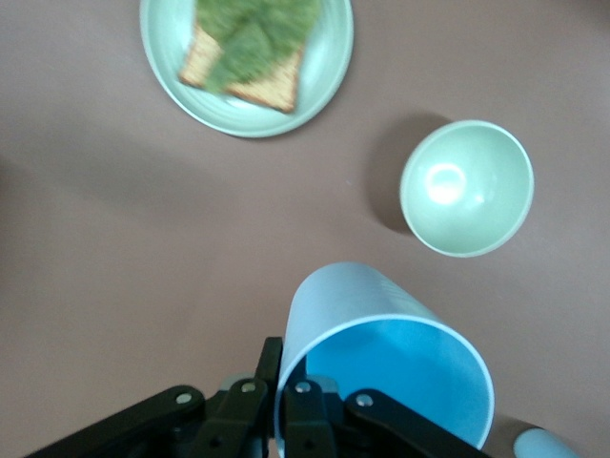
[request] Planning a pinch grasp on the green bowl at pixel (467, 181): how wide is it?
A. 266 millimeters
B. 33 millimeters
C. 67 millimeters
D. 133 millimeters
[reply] D.
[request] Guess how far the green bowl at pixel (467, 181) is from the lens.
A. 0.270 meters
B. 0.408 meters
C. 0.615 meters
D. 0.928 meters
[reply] B.
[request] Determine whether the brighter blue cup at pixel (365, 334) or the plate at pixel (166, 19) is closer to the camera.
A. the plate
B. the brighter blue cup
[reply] B.
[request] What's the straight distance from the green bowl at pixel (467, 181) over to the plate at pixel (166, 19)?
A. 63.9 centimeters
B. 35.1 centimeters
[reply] B.
